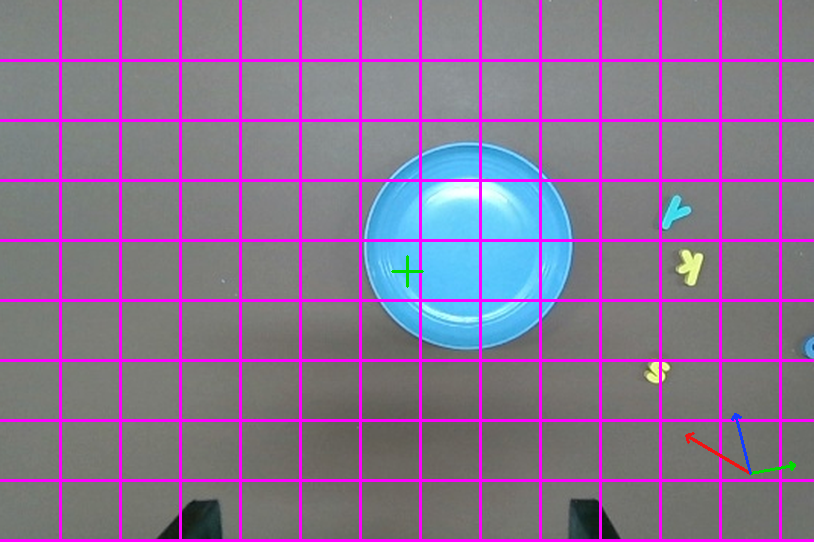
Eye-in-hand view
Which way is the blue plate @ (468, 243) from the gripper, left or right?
Right
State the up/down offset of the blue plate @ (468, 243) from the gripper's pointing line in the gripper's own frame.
Up 2.8 inches
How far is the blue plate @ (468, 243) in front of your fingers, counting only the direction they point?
16.5 inches
